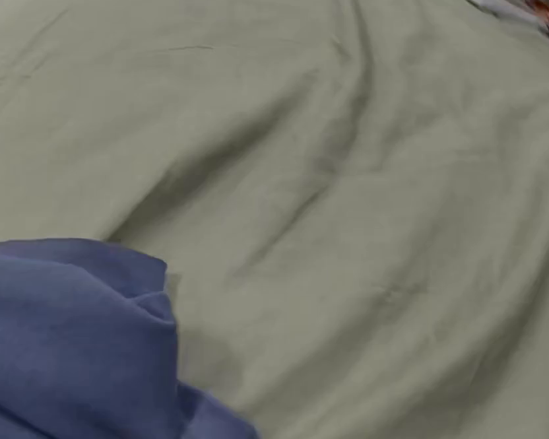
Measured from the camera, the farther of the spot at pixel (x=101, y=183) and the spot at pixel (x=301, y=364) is the spot at pixel (x=101, y=183).
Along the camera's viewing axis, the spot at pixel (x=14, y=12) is 17 in out.
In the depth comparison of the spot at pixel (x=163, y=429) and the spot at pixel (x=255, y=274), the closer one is the spot at pixel (x=163, y=429).
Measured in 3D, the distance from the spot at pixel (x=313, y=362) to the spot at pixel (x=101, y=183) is 5 in.
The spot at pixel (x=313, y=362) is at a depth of 4 in.
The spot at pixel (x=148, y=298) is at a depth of 5 in.
